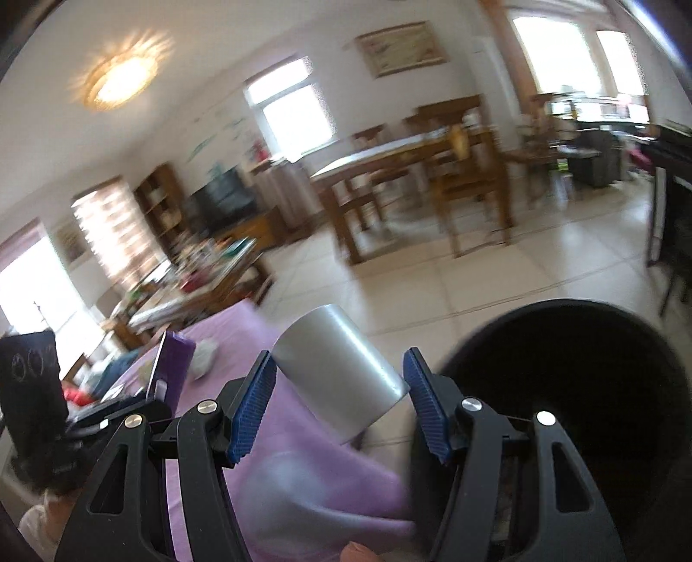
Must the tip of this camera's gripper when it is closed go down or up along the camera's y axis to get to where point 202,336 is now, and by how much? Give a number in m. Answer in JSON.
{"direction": "down", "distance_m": 0.052}

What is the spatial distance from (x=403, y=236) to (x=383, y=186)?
118.7 centimetres

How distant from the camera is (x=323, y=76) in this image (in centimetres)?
248.8

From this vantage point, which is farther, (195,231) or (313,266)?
(195,231)

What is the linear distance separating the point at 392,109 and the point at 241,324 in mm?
3198

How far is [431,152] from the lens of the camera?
1.354 m

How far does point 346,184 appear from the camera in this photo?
228.3 centimetres

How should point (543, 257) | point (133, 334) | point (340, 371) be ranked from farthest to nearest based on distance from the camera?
point (133, 334) > point (543, 257) > point (340, 371)

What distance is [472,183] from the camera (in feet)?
4.703

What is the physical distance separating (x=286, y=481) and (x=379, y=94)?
11.353 feet

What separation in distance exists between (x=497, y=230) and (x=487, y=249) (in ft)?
0.893

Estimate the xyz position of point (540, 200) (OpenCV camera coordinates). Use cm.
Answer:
(174.9, -78.3, 176.1)

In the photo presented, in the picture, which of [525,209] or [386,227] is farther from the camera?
[386,227]

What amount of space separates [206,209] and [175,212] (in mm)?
627

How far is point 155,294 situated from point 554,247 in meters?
3.550

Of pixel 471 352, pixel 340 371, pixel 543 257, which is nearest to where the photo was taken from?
pixel 340 371

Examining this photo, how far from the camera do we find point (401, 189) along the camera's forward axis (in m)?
2.984

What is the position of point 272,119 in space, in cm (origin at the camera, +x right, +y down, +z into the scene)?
(-90.1, -224.6, 291.8)

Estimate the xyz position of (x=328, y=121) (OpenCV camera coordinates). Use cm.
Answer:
(-15.6, -207.7, 282.7)

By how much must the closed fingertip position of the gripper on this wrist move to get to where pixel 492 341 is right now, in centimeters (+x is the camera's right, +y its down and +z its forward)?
(14.6, 1.3, 9.6)

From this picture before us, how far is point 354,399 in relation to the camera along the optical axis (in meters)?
0.098

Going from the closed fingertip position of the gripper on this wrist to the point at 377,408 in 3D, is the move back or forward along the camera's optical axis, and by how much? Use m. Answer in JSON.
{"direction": "back", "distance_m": 0.032}

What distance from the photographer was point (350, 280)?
192.1 centimetres

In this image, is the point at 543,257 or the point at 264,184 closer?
the point at 543,257

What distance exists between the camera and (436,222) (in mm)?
2145

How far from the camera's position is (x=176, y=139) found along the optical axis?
3.090 m

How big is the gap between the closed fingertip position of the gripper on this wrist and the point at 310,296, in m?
1.850
